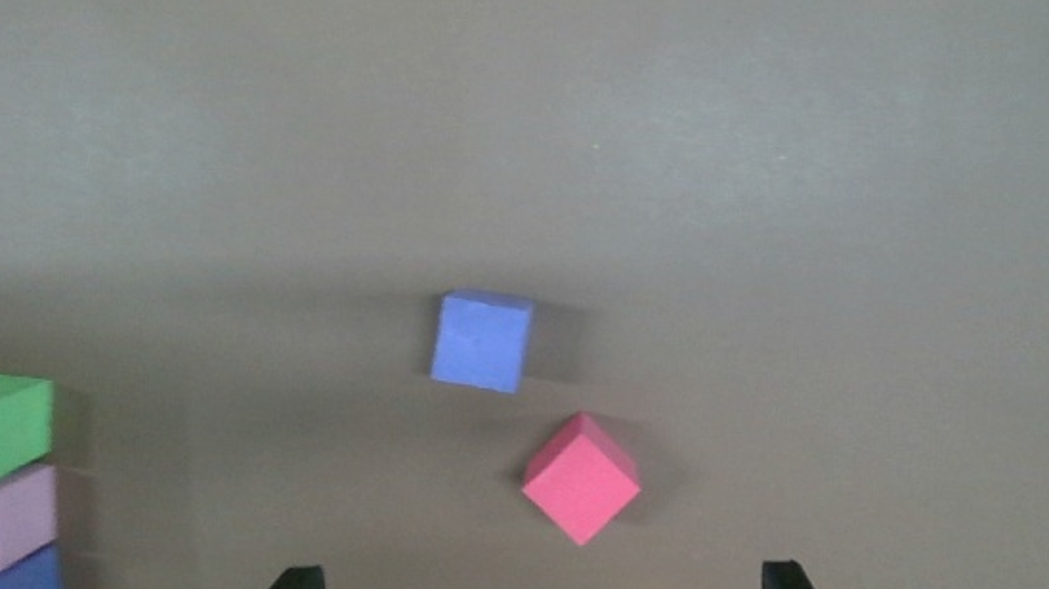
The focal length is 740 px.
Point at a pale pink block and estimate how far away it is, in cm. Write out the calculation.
Location: (20, 501)
Edges: (18, 471), (18, 559)
Size in pixels = 559 − 471 = 88 px
Real size ≈ 6.7 cm
Distance from the camera = focal length × real size ÷ size in pixels = 740 × 6.7 ÷ 88 = 56.3 cm
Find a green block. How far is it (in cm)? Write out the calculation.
Location: (14, 404)
Edges: (16, 377), (16, 469)
Size in pixels = 469 − 377 = 92 px
Real size ≈ 6.8 cm
Distance from the camera = focal length × real size ÷ size in pixels = 740 × 6.8 ÷ 92 = 54.7 cm
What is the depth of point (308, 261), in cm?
55.5
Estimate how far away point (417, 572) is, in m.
0.588
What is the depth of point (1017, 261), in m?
0.550
